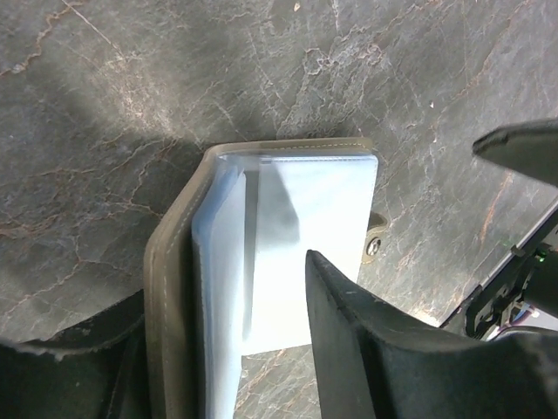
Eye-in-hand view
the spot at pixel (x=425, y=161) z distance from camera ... 231mm.
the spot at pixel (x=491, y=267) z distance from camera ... 370mm.
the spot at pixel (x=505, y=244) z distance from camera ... 369mm.
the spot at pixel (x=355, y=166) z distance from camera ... 152mm.
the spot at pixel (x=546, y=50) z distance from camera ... 274mm.
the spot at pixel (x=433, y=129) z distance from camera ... 224mm.
